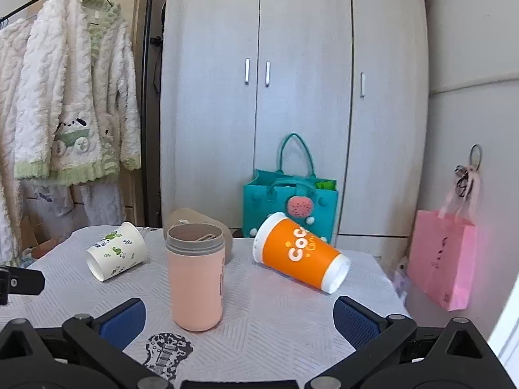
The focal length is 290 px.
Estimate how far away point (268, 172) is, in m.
1.00
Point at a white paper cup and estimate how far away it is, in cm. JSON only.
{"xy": [116, 251], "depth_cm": 40.1}
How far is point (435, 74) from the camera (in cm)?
87.2
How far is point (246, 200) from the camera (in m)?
0.92
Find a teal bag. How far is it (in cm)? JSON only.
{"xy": [290, 201], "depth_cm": 87.1}
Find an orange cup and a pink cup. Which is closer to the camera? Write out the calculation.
Orange cup: pixel (300, 256), depth ~ 41.5 cm
Pink cup: pixel (196, 276), depth ~ 29.0 cm
Compare the depths: 29.0 < 41.5
Closer: pink cup
